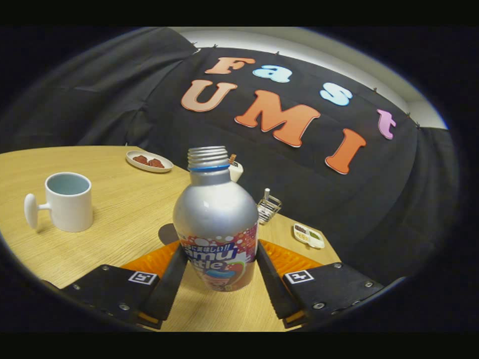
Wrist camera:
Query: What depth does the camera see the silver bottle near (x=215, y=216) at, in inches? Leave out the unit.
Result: 4.0
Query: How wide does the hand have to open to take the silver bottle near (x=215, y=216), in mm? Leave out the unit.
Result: 62
